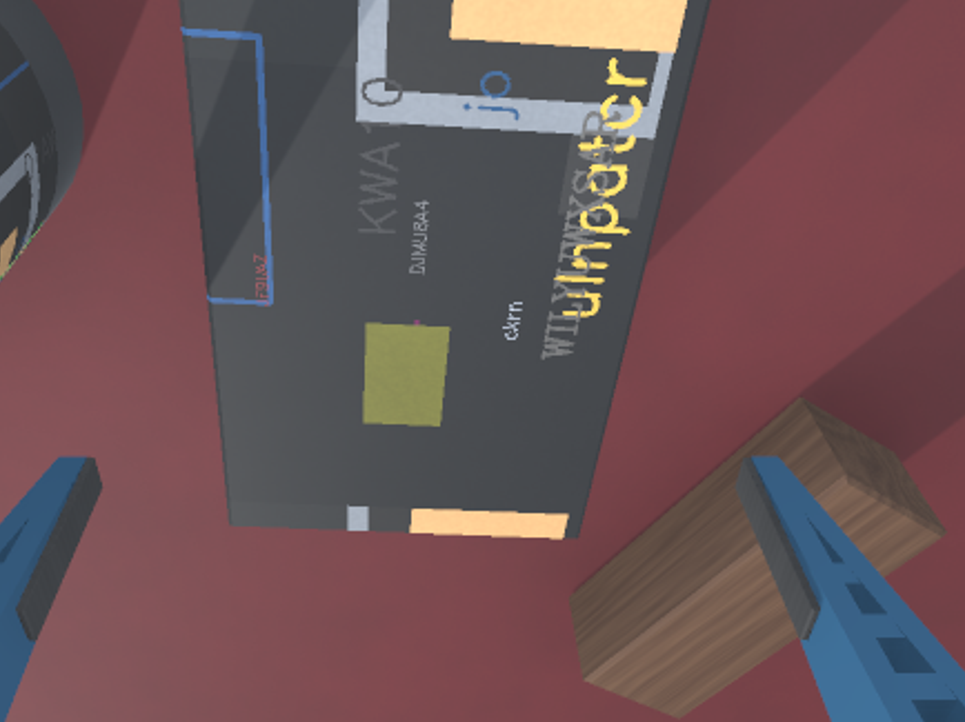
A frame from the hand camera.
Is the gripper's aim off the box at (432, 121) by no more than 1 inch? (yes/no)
No.
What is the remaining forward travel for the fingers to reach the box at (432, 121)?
Around 0.5 inches.
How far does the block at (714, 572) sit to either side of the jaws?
2.8 inches right.
